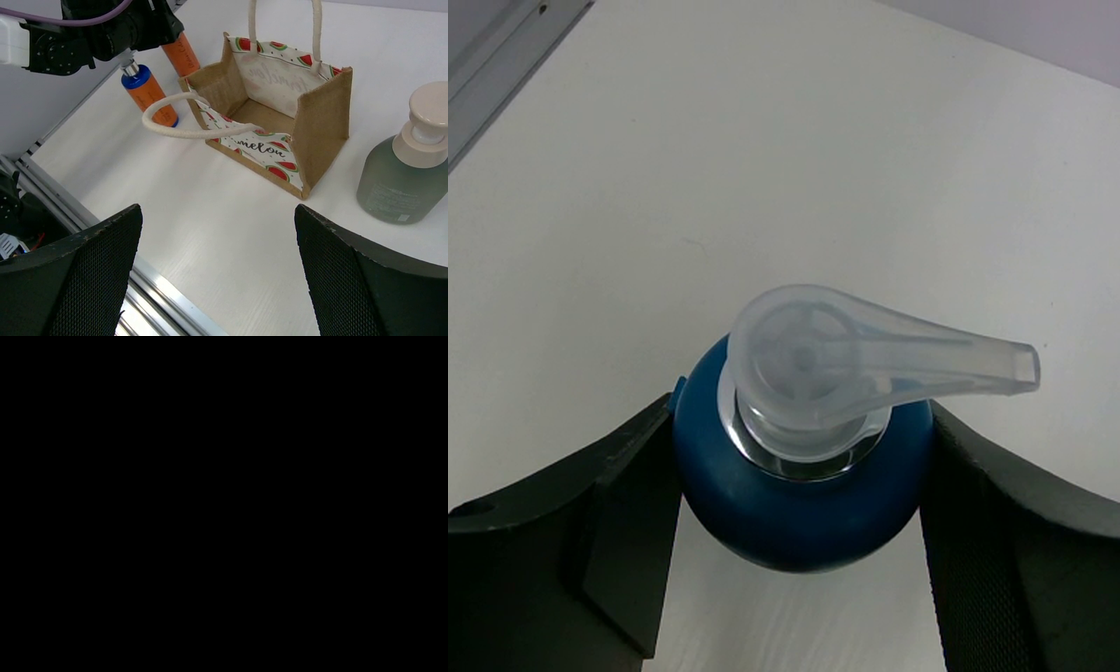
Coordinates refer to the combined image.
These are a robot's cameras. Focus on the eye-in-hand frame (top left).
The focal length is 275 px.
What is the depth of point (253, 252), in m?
0.405
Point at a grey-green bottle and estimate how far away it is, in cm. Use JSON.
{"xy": [402, 179], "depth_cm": 28.1}
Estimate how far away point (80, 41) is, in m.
0.368
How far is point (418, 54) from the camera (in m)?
0.500
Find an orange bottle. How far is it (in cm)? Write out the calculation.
Pixel: (180, 54)
Edge pixels: (170, 62), (192, 49)
Apparent size = √((192 - 170)² + (62 - 49)²) = 26 px
True size ≈ 5.0 cm
Depth = focal length · true size / apparent size = 275 · 5.0 / 26 = 52.9 cm
